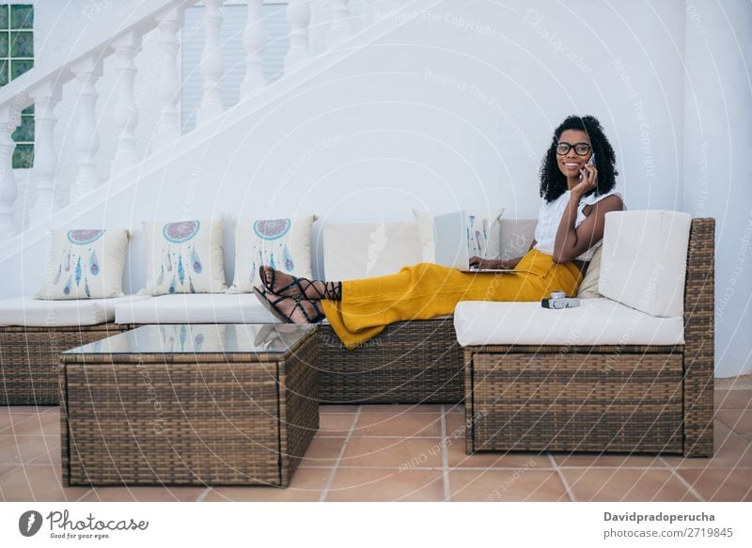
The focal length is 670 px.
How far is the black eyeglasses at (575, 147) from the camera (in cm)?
283.7
